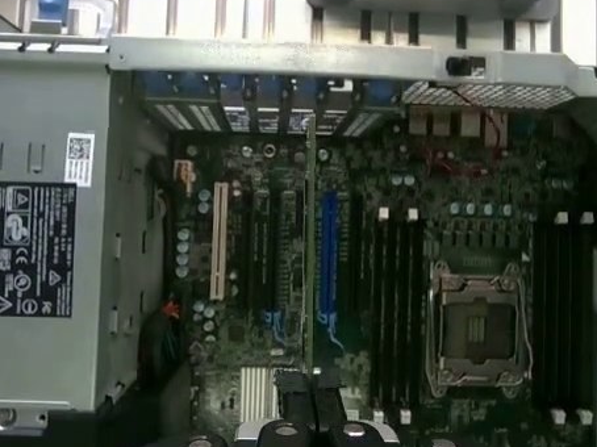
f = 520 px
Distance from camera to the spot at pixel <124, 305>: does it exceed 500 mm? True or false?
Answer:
false
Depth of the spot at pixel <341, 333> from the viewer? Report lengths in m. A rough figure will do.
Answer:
The spot at pixel <341, 333> sits about 0.40 m away.
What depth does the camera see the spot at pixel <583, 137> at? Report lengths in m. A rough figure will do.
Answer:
Estimated at 0.41 m.
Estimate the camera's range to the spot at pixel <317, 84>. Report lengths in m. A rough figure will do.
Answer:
Somewhere near 0.28 m.
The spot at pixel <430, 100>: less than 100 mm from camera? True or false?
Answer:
false
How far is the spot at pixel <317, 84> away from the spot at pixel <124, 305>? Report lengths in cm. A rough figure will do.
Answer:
The distance is about 16 cm.
